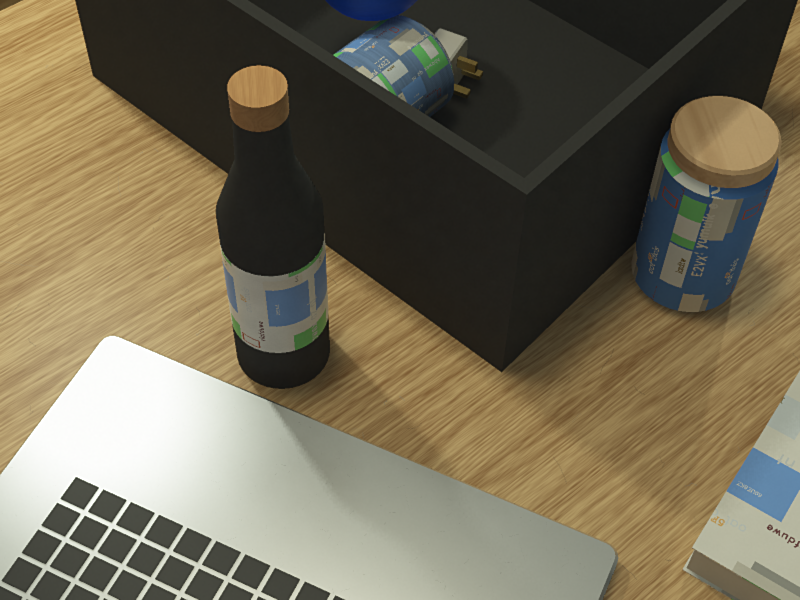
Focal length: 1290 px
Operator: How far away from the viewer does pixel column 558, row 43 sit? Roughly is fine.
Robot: 100 centimeters
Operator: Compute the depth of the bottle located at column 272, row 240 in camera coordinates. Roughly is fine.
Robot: 70 centimeters
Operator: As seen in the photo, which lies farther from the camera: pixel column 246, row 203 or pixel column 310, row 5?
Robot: pixel column 310, row 5
